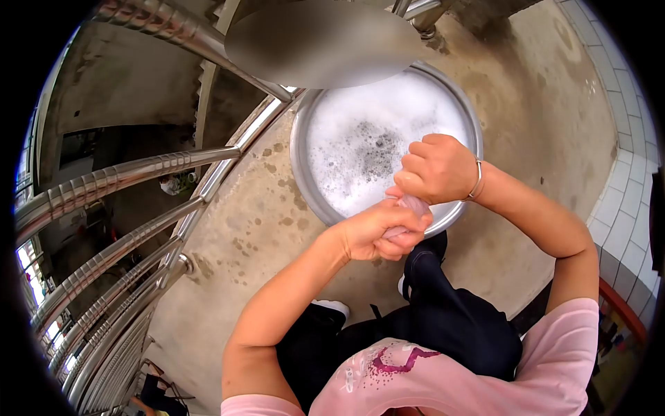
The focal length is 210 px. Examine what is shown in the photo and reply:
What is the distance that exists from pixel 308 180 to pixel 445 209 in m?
0.291

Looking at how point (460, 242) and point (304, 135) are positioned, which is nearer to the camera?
point (304, 135)

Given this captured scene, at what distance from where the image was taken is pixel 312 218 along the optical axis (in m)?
0.530

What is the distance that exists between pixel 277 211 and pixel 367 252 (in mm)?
326

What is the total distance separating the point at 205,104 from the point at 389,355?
7.547 feet

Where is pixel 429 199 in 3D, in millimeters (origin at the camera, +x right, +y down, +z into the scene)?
(98, -24, 225)

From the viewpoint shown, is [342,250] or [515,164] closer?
[342,250]

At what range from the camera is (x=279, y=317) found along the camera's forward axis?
0.799ft

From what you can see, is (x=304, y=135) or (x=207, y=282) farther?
(x=207, y=282)

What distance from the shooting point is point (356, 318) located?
0.657 metres

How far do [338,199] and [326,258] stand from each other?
193 mm

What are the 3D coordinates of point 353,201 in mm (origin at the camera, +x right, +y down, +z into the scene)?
(26, -39, 435)

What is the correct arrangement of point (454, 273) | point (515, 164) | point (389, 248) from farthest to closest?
point (454, 273) → point (515, 164) → point (389, 248)

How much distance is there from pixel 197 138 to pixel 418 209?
2662 millimetres

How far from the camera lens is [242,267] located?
1.942 ft

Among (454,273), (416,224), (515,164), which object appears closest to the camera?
(416,224)

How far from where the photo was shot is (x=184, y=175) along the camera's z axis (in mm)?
2368

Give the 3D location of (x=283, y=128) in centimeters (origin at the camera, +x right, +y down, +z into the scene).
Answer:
(-13.3, -21.3, 45.0)

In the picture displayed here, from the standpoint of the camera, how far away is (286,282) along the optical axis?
0.253 meters

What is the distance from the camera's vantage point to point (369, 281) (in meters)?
0.596

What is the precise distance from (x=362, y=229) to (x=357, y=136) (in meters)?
0.226

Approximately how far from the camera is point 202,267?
593mm

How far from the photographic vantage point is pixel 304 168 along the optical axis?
391 mm
